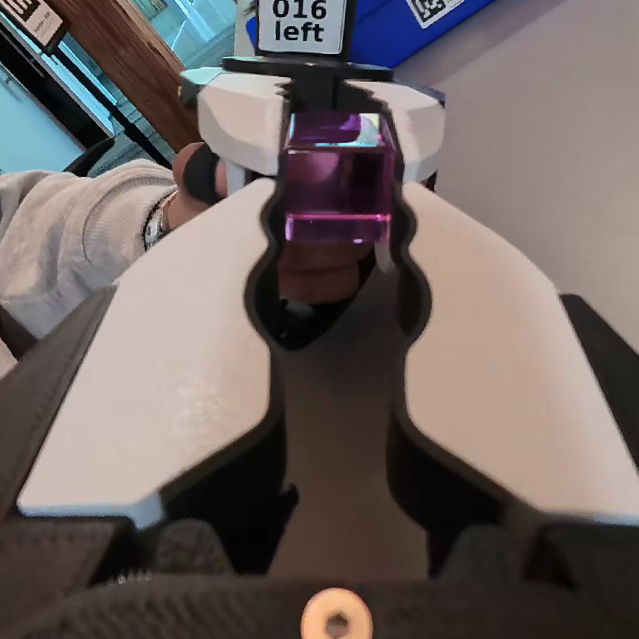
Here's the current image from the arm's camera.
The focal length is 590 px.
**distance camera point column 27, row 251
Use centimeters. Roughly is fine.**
37 centimeters

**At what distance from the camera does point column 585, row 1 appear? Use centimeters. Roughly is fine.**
35 centimeters

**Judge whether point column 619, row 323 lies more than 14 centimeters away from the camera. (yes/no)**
yes

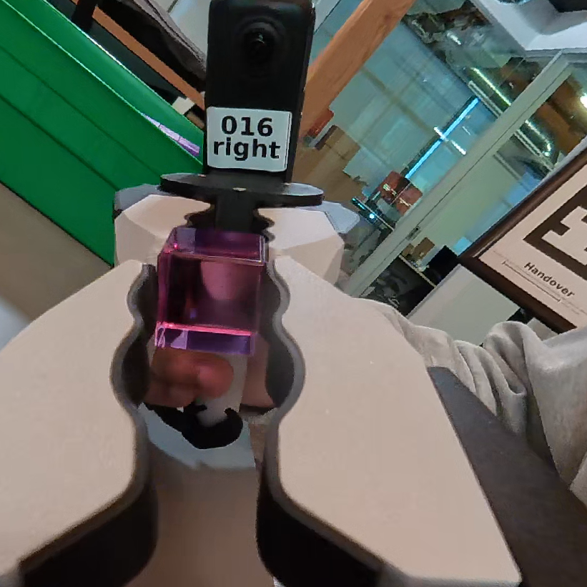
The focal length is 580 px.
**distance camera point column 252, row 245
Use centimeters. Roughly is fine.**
14 centimeters

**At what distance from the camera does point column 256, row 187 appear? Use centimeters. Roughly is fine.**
25 centimeters

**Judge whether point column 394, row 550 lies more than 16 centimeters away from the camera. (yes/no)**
no

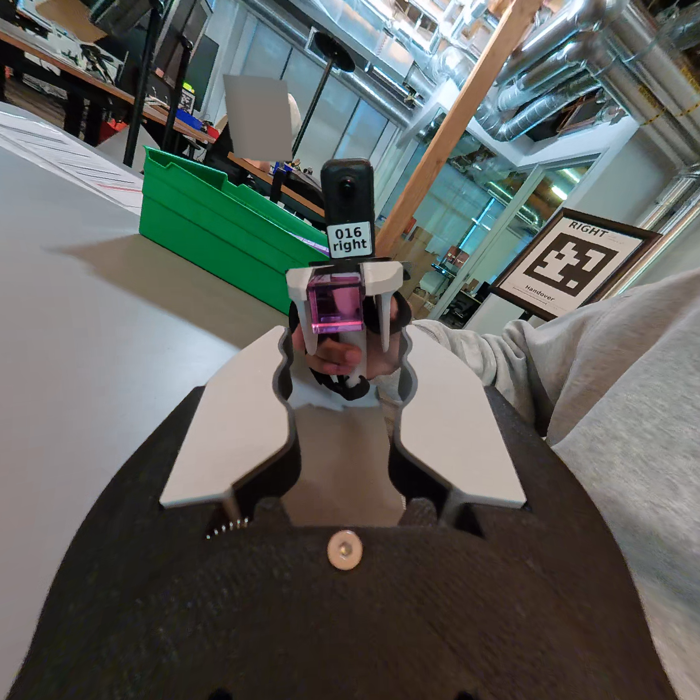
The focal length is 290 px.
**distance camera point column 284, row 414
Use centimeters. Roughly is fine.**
8 centimeters

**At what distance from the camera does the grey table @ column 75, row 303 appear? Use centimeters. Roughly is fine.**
23 centimeters

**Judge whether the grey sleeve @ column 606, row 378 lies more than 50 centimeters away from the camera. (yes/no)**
no

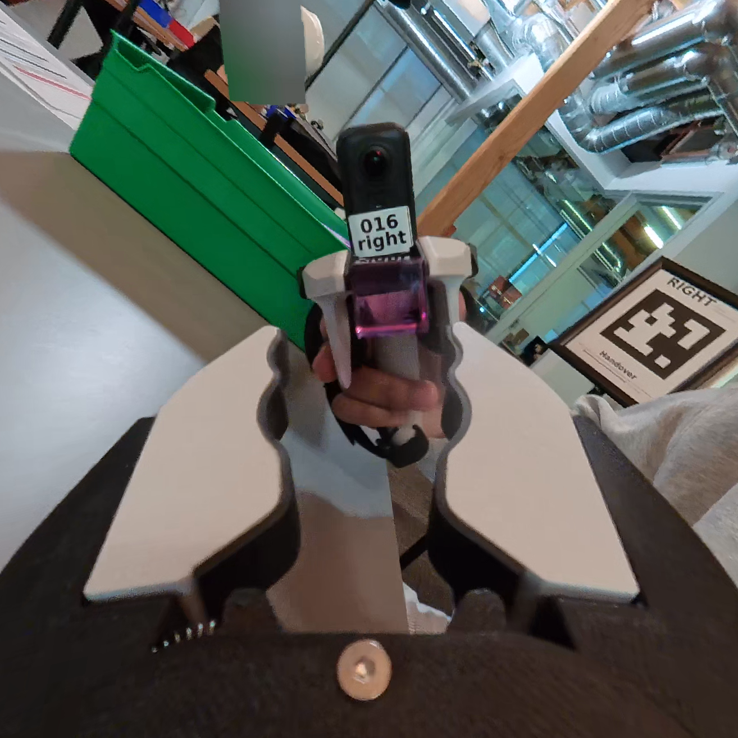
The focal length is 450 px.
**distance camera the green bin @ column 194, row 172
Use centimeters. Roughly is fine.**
37 centimeters

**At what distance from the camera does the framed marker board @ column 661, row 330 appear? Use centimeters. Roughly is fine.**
88 centimeters

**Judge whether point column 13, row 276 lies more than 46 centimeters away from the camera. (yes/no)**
no

